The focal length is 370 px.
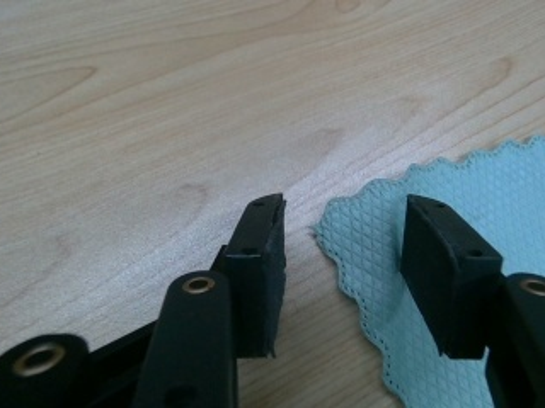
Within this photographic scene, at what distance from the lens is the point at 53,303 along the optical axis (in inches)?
4.27

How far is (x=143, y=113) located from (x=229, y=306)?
94mm

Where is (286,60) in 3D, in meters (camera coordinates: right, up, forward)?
(0.006, 0.056, 0.144)

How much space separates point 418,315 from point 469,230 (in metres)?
0.028

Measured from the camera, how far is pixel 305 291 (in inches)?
4.27

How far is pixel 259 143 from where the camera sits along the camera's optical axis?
0.423 feet

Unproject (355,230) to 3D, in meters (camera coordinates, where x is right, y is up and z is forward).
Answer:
(0.023, -0.007, 0.100)

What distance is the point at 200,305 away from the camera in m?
0.064

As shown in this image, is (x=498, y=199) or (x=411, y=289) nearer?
(x=411, y=289)

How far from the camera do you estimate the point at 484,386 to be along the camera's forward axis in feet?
0.274

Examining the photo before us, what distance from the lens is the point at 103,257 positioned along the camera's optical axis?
11.4 centimetres

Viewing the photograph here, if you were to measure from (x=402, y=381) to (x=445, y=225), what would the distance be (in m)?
0.043

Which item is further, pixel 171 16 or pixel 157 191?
pixel 171 16

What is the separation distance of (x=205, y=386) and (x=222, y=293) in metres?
0.020

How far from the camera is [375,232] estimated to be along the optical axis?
0.099 meters

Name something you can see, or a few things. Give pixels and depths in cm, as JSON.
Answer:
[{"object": "cloth", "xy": [542, 186], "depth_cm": 12.1}]

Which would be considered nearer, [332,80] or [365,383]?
[365,383]

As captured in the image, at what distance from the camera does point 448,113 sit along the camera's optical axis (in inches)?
5.28
